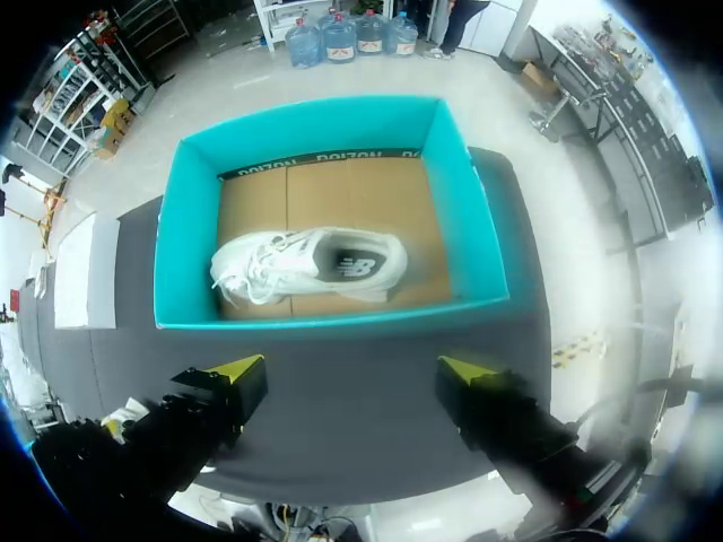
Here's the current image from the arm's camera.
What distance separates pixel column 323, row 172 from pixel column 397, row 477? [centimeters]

58cm

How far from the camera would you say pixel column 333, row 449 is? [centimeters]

33cm

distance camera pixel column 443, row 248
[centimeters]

37cm

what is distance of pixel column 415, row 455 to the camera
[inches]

13in

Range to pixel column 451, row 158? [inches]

11in

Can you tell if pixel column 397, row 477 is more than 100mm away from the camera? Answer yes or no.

yes

